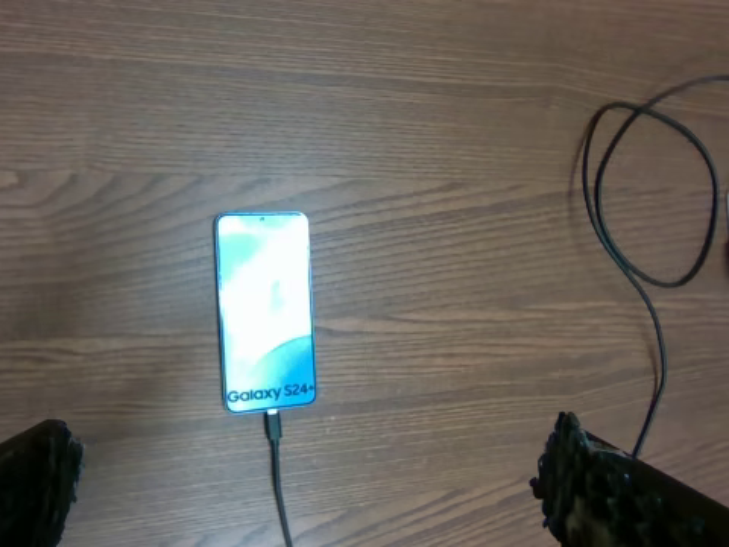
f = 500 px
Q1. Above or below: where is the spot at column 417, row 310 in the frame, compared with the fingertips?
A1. above

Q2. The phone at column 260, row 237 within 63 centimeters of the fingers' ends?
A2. yes

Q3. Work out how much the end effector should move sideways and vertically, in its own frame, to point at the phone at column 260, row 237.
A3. left 4.6 centimeters, then down 7.7 centimeters

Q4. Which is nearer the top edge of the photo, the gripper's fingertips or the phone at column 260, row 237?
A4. the phone at column 260, row 237

